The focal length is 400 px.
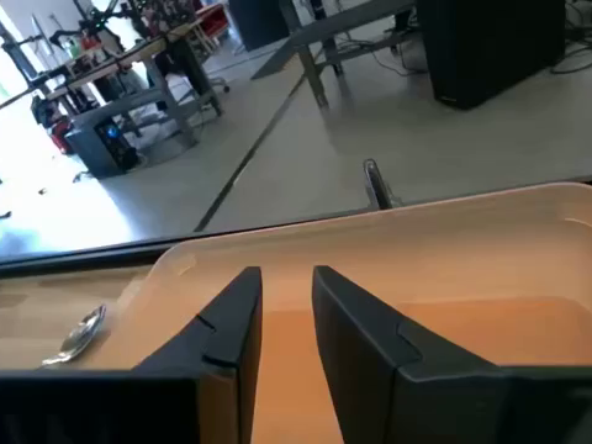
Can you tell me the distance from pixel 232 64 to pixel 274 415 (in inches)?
188.52

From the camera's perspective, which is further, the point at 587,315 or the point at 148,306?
the point at 148,306

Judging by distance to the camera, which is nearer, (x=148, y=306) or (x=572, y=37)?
(x=148, y=306)

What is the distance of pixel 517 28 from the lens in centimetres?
212.4

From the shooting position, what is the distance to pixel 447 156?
196.1 centimetres

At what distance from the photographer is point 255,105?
348.9 cm

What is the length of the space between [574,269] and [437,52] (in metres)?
2.25

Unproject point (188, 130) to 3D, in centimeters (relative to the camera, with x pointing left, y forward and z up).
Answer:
(89.3, 323.5, 75.6)

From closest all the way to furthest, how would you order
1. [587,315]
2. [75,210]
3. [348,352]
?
[348,352], [587,315], [75,210]

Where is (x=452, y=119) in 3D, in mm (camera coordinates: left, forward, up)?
(-820, 2214, 547)

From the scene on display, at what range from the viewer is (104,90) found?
3220mm

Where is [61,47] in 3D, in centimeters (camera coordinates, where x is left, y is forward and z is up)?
(202.3, 324.9, 150.5)

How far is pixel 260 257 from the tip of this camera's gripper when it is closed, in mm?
169

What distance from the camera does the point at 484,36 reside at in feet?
6.79

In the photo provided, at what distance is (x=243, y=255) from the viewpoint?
278 millimetres

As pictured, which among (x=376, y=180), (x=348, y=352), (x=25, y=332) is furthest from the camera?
(x=25, y=332)

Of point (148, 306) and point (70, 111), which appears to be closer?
point (148, 306)

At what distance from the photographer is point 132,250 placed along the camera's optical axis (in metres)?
0.40

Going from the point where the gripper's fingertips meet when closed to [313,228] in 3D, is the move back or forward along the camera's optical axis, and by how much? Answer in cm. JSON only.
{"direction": "forward", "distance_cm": 14.6}

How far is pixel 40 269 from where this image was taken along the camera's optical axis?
456mm

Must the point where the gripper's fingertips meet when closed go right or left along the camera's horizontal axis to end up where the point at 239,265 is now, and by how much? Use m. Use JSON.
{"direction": "left", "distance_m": 0.040}

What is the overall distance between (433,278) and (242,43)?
4.74 metres

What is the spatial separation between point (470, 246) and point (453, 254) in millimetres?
11

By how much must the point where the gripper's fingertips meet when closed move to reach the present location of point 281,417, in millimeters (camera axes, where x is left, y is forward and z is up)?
(8, 107, -87)

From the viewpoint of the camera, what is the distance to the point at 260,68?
417.5 cm

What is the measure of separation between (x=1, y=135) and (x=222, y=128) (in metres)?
2.41

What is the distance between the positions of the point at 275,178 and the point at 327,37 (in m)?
0.96
